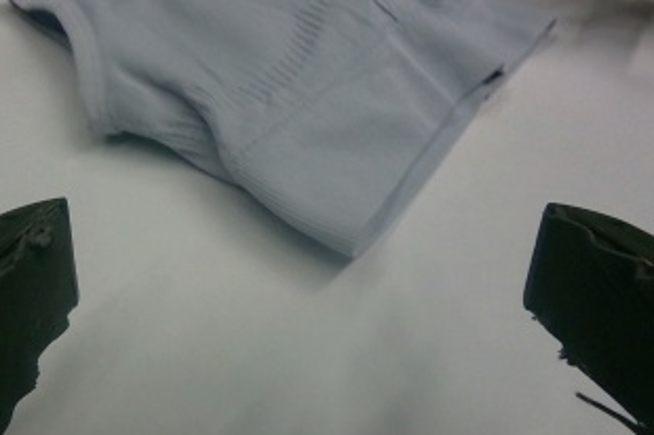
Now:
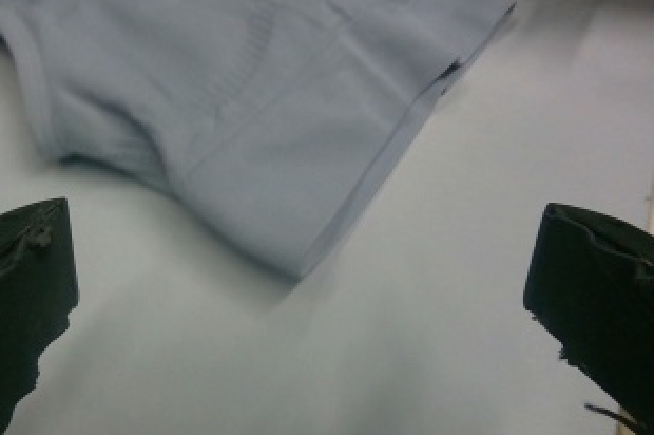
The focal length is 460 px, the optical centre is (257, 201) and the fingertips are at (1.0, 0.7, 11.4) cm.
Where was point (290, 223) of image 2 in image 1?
[342, 206]
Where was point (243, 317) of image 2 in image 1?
[291, 296]
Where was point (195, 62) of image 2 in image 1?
[245, 51]
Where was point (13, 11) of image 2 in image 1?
out of view
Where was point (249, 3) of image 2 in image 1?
out of view
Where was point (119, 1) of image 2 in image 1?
out of view
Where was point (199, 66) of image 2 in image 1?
[249, 55]
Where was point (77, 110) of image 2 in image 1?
[130, 88]
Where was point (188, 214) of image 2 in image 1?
[238, 193]
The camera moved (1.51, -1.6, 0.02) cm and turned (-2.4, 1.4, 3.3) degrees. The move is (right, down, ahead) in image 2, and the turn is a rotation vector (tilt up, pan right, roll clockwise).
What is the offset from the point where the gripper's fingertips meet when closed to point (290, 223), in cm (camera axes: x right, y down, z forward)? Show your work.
In image 1: (342, 206)
Lens distortion: small
Without the rotation = (342, 206) rotated by (2.4, -1.4, -3.3) degrees = (330, 182)
Disparity in y = 182 - 223 = -41 px
Pixels from centre = 182 - 201 = -19 px
Depth = (focal length × move down - pixels from centre × move ahead) / disparity = (460 × (-1.6) - (-19) × 0.02) / (-41) = (-736 - (-0.38)) / (-41) = -735.62 / (-41) = 17.9 cm
Right of the camera = (x - centre x) × depth / focal length = (290 - 257) × 17.9 / 460 = 1.3 cm
Down from the camera = (y - centre y) × depth / focal length = (223 - 201) × 17.9 / 460 = 0.9 cm
From the fingertips = (right, down, depth) - fingertips = (1.3, 0.9, 17.9) - (1.0, 0.7, 11.4) = (0.3, 0.2, 6.5) cm
Between the fingers? no
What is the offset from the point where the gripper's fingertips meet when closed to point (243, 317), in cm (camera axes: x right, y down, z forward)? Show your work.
In image 1: (291, 296)
Lens distortion: small
Without the rotation = (291, 296) rotated by (2.4, -1.4, -3.3) degrees = (284, 274)
Disparity in y = 274 - 317 = -43 px
Pixels from centre = 274 - 201 = 73 px
Depth = (focal length × move down - pixels from centre × move ahead) / disparity = (460 × (-1.6) - 73 × 0.02) / (-43) = (-736 - 1.46) / (-43) = -737.46 / (-43) = 17.2 cm
Right of the camera = (x - centre x) × depth / focal length = (243 - 257) × 17.2 / 460 = -0.5 cm
Down from the camera = (y - centre y) × depth / focal length = (317 - 201) × 17.2 / 460 = 4.3 cm
From the fingertips = (right, down, depth) - fingertips = (-0.5, 4.3, 17.2) - (1.0, 0.7, 11.4) = (-1.5, 3.6, 5.8) cm
Between the fingers? no
